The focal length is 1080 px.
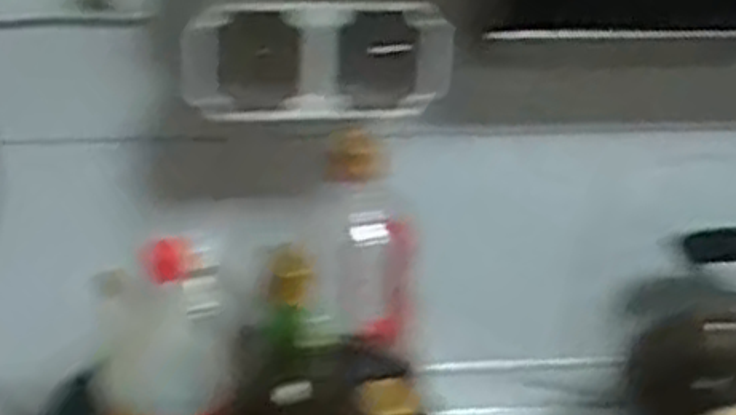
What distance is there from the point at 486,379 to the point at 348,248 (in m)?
0.273

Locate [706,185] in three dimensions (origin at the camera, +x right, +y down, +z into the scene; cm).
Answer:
(30.8, -2.0, 102.2)

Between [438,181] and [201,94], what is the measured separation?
235 mm

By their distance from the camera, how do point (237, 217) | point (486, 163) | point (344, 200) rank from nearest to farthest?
point (344, 200) → point (237, 217) → point (486, 163)

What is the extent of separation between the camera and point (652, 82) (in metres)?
0.864

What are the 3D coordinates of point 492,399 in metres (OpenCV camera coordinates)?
(0.106, 0.165, 0.953)

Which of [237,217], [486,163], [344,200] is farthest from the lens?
[486,163]

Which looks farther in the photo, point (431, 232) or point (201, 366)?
point (431, 232)

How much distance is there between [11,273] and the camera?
0.799 m

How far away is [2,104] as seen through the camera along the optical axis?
2.469ft

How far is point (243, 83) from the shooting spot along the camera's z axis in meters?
0.719

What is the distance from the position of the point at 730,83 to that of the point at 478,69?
0.218m

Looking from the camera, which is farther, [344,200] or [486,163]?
[486,163]

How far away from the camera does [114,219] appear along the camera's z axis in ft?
2.567

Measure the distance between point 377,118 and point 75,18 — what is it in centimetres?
22.1

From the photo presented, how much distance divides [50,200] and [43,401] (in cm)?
17.2

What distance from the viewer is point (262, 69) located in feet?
2.343

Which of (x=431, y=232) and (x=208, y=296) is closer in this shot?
(x=208, y=296)

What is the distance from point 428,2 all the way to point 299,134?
0.423 ft

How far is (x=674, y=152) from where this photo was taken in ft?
3.118

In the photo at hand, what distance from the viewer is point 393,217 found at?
2.347 ft

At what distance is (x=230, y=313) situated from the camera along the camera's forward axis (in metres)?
0.742

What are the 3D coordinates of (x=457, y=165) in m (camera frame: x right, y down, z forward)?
(0.071, -0.034, 0.869)
